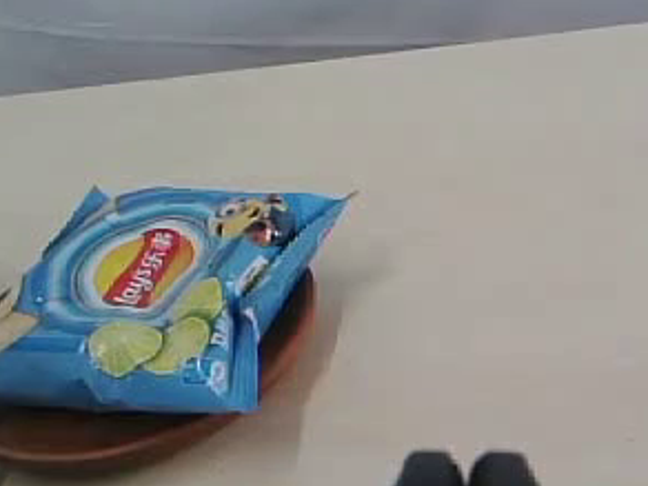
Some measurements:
distance the small brown plate located at [127, 429] and the blue chip bag located at [143, 296]
Answer: 0.054 metres
State how much farther from the camera pixel [429, 243] is than the small brown plate located at [127, 429].
Answer: 0.093 metres
Estimate how far from the lens the blue chip bag located at [143, 296] is.
Answer: 0.429 metres
How far away from the viewer does pixel [531, 316] sit?
Answer: 0.435 metres
Measure how far pixel [85, 69] and pixel [256, 12] are from each other.
Answer: 0.173 metres
In terms of distance to the camera, which is greater: pixel [640, 442] or pixel [256, 12]?
Answer: pixel [256, 12]
how much further is pixel [316, 81] than pixel [573, 318] from the cam
Answer: 0.248 metres
What's the range from the camera to pixel [85, 69]?
Answer: 1.046 metres
